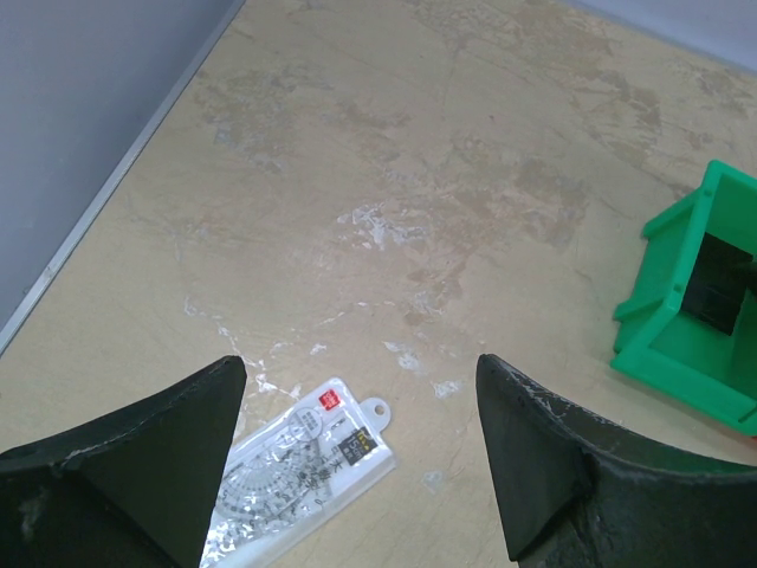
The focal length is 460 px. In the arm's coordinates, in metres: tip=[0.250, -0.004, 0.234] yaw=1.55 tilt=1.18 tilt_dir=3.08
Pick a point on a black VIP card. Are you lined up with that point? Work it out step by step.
Black VIP card: at (356, 446)
Spot straight below the gripper: (346, 416)
Offset right in the picture ≈ 0.007 m
Offset up in the picture ≈ -0.022 m
Picture right, in the arm's axes = (cos(yaw), sin(yaw)) = (cos(1.55), sin(1.55)) = (0.021, 1.000)
Picture up, in the arm's axes = (-sin(yaw), cos(yaw)) = (-1.000, 0.021)
Move = offset right × picture right + offset up × picture up = 0.007 × (0.021, 1.000) + (-0.022) × (-1.000, 0.021) = (0.022, 0.007) m
Goal = tip + move = (0.250, -0.004) + (0.022, 0.007) = (0.272, 0.003) m
Length of the move = √(0.022² + 0.007²) = 0.023 m
Lined up (within 0.02 m)? 0.023 ≥ 0.02, so no
